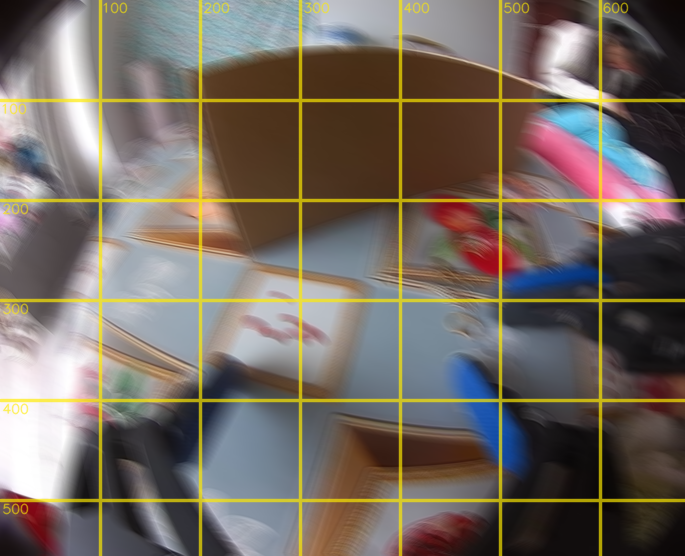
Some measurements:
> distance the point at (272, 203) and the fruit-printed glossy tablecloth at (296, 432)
11cm
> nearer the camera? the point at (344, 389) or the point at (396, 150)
the point at (344, 389)
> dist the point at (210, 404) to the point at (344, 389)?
6cm
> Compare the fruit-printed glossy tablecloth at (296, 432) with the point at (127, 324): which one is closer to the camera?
the fruit-printed glossy tablecloth at (296, 432)
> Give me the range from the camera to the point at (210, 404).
8cm
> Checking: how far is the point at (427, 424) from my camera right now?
10cm
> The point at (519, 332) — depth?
12cm
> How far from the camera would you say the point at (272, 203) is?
13cm
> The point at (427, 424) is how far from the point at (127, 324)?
18cm
